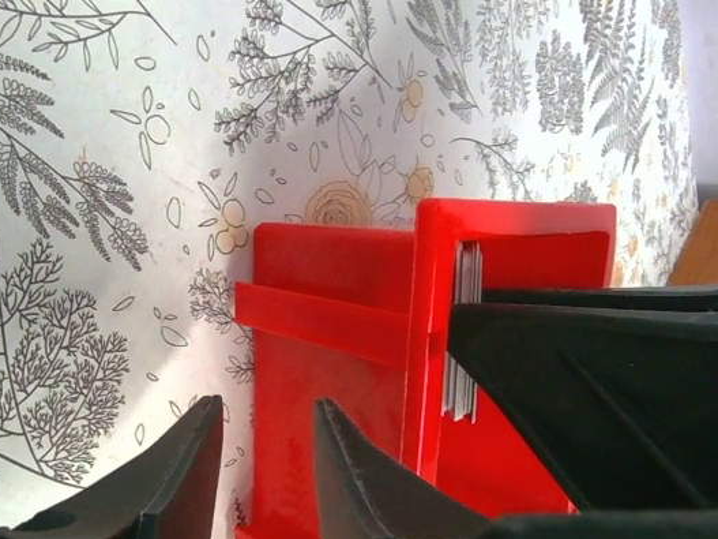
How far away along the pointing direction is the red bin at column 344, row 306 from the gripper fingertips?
It's 28 millimetres.
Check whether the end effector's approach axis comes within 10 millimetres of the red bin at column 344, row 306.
No
